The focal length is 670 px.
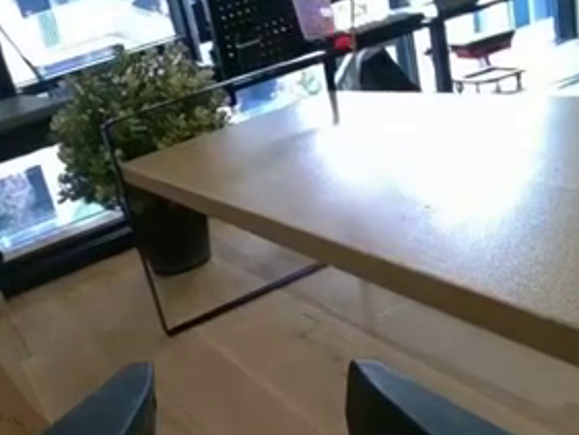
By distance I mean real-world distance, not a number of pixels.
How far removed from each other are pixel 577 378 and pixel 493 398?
0.165 ft

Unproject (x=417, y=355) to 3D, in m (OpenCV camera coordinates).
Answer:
(0.084, 0.093, 0.453)

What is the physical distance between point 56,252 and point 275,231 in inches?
21.04

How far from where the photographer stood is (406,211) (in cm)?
28.5

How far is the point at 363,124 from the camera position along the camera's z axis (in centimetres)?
45.1

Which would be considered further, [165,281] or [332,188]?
[165,281]

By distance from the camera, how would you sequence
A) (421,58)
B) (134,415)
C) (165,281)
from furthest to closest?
(421,58) → (165,281) → (134,415)

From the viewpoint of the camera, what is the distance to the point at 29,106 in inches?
44.95

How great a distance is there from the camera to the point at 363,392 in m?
0.097

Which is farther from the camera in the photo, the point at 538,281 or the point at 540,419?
the point at 540,419

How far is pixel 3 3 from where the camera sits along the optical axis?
2672 millimetres

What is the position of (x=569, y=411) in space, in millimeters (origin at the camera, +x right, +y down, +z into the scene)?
(151, 107, 379)

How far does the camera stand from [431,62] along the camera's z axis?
10.572 ft

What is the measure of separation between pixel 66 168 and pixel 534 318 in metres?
0.508

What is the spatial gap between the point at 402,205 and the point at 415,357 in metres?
0.192

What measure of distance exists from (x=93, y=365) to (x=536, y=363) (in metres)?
0.325

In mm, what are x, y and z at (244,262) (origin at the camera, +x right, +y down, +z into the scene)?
(-46, 46, 662)

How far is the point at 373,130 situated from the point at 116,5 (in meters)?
2.690

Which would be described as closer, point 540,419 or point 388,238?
point 388,238

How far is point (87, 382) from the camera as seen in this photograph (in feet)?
1.628

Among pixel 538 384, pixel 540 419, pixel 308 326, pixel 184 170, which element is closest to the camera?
pixel 540 419

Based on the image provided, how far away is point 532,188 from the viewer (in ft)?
0.929

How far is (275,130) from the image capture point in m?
0.491
